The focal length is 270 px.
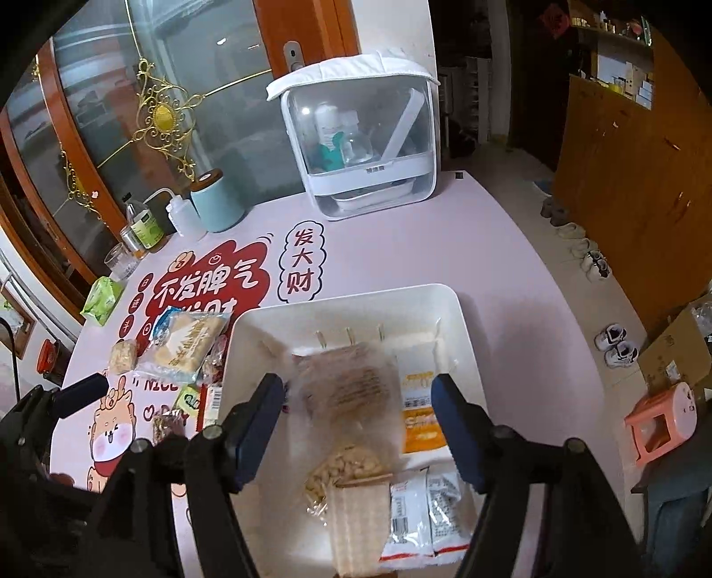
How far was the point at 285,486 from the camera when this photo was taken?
24.7cm

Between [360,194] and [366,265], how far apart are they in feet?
0.478

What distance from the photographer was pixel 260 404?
9.4cm

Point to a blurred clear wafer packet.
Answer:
(347, 383)

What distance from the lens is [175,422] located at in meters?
0.295

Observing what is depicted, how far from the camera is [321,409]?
0.822 feet

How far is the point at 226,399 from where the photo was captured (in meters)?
0.238

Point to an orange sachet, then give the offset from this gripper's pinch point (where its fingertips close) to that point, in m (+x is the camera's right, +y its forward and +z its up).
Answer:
[421, 423], offset (0.064, 0.124, -0.082)

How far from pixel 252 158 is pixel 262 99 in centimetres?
16.0

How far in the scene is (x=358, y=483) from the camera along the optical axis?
0.678 ft

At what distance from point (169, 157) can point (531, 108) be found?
3028 millimetres

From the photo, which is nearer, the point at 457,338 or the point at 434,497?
the point at 434,497

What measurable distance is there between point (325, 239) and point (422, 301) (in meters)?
0.267

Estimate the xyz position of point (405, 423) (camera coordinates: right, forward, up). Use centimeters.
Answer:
(4.9, 25.6, -12.0)

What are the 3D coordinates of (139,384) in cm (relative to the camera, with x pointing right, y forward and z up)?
(-38.8, 35.8, -14.0)

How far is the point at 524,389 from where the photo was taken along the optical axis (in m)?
0.269

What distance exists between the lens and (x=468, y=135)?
2.282 metres

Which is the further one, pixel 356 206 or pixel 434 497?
pixel 356 206

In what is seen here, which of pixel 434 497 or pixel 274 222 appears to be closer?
pixel 434 497
